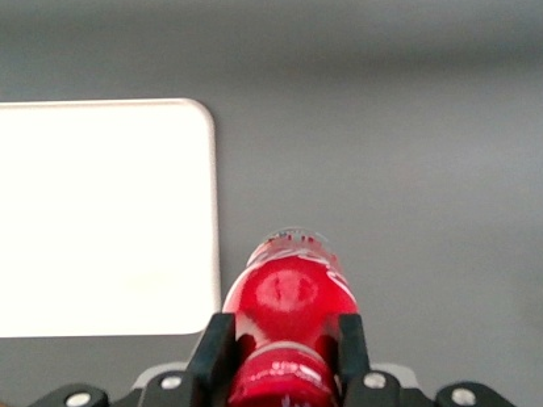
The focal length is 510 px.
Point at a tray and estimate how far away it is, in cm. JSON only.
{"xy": [49, 219], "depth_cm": 56.6}
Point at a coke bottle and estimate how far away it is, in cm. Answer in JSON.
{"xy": [287, 359], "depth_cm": 11.6}
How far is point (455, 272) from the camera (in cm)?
58.2
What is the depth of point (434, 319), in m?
0.584
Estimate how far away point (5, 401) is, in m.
0.579
